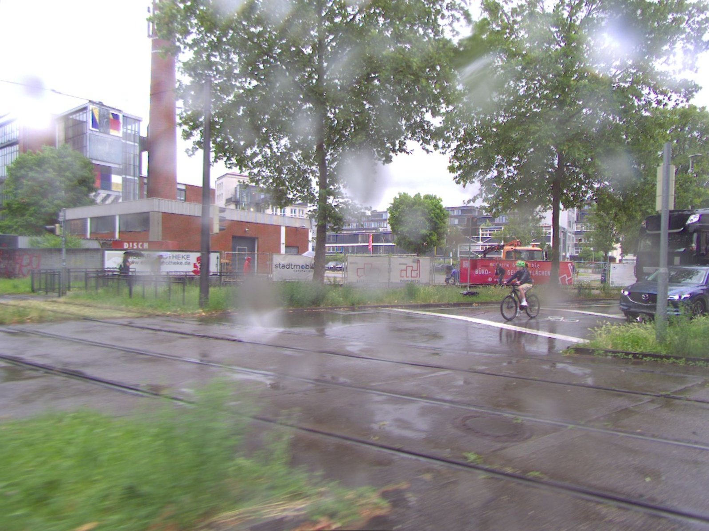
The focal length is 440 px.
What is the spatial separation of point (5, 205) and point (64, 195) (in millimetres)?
5908

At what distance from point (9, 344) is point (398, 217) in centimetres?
4474

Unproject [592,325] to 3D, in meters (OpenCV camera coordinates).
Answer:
(4.49, 1.09, 8.25)

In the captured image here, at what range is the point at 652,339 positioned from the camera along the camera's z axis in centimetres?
785

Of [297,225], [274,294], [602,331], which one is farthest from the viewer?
[297,225]

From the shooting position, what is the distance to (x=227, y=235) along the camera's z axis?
104 feet

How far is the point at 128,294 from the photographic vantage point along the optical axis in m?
14.1

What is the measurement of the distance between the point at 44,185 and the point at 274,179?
33.9m

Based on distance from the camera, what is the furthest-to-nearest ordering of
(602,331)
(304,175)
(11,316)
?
(304,175)
(11,316)
(602,331)

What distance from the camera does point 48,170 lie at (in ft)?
138

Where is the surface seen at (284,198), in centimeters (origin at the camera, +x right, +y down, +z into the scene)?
(-364, -335, 2277)

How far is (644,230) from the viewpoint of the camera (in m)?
12.5

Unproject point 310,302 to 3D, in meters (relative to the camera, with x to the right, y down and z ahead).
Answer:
(-1.45, 1.20, 14.60)

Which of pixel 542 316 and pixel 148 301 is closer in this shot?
pixel 542 316

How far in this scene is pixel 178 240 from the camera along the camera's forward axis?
28.4 metres

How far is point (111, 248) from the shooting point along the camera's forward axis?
22.5 meters

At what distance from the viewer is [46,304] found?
41.6ft

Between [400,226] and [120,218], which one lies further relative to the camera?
[400,226]

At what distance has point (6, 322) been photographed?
400 inches

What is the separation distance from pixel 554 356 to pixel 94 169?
5002 cm

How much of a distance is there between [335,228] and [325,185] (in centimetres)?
178

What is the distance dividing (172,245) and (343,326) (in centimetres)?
1404

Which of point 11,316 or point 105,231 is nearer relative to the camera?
point 11,316
